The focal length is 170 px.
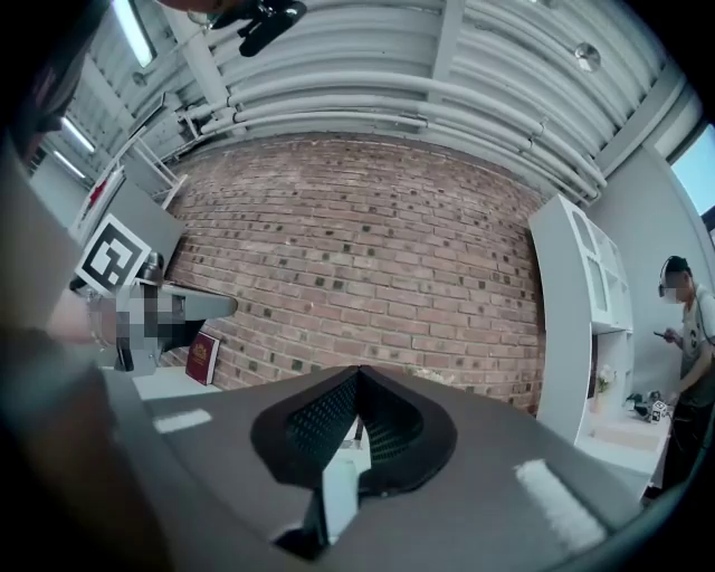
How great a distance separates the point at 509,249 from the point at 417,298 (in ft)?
2.10

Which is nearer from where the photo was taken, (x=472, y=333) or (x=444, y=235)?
(x=472, y=333)

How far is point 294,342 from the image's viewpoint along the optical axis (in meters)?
0.63

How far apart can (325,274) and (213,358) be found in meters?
0.65

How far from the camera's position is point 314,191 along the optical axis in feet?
2.79

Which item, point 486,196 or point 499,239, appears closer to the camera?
point 499,239

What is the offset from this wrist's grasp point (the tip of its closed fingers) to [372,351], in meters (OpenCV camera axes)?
(0.053, 0.206, 0.512)

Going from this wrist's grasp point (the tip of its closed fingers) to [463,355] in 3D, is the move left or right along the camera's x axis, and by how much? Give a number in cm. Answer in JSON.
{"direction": "right", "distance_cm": 42.9}

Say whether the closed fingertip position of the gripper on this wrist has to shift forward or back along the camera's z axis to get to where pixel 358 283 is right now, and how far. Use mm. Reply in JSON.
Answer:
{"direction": "forward", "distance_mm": 589}

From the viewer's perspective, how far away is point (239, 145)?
1.09 metres

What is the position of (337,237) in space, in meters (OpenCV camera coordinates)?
(-0.105, -0.215, 0.760)

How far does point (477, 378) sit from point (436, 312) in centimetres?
34.3

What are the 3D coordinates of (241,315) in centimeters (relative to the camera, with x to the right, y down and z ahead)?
(-53.2, 14.3, 65.9)

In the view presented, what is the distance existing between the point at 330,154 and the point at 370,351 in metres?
1.19

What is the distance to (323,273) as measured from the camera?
0.71 metres

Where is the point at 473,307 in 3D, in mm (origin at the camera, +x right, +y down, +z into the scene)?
(494, 106, 657)

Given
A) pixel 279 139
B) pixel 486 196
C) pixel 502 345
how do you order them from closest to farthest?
pixel 502 345
pixel 486 196
pixel 279 139

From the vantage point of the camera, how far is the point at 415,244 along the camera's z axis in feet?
2.44

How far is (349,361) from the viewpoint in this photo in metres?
0.61

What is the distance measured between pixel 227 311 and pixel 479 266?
0.92 meters

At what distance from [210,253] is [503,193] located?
1870 millimetres

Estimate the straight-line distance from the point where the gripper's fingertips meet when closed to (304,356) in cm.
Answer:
59.7

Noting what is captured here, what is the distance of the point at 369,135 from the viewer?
102.6 centimetres

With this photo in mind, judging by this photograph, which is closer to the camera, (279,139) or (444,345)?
(444,345)

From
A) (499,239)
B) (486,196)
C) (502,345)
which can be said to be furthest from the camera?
(486,196)

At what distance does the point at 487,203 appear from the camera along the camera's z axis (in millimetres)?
827

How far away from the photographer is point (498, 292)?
67.4 centimetres
